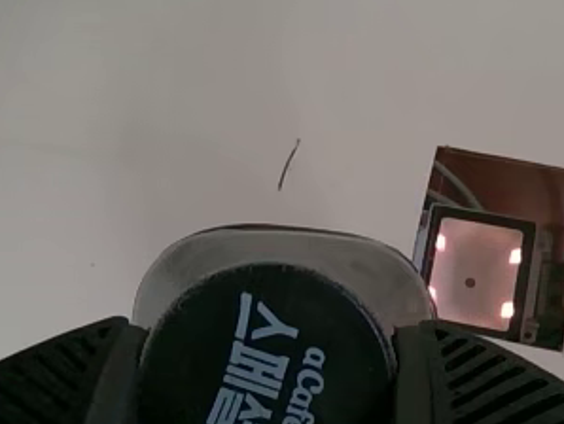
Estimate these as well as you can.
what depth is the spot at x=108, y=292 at Around 293mm.
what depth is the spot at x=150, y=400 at Around 109mm.
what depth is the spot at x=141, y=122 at Around 310mm.
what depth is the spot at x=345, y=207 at Around 291mm.
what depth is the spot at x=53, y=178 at Around 308mm.
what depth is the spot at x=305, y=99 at Around 304mm.
